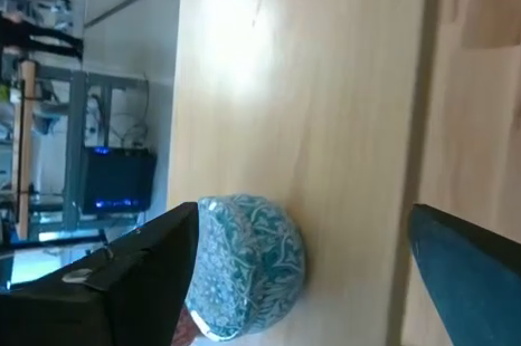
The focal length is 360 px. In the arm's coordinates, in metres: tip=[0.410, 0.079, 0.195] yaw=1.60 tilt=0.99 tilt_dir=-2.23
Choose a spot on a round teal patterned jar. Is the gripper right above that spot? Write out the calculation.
Round teal patterned jar: pixel (245, 263)
Going straight down, the gripper lands at: (373, 229)
Gap right in the picture ~ -0.034 m
Gap up in the picture ~ -0.013 m
Picture right, in the arm's axes = (cos(yaw), sin(yaw)) = (cos(1.60), sin(1.60)) = (-0.029, 1.000)
Picture up, in the arm's axes = (-sin(yaw), cos(yaw)) = (-1.000, -0.029)
Move = gap right * picture right + gap up * picture up = -0.034 * (-0.029, 1.000) + (-0.013) * (-1.000, -0.029) = (0.014, -0.034) m
Goal = tip + move = (0.410, 0.079) + (0.014, -0.034) = (0.424, 0.045) m
Length of the move = sqrt(0.014**2 + (-0.034)**2) = 0.037 m
Lined up (within 0.02 m)? 0.037 >= 0.02, so no
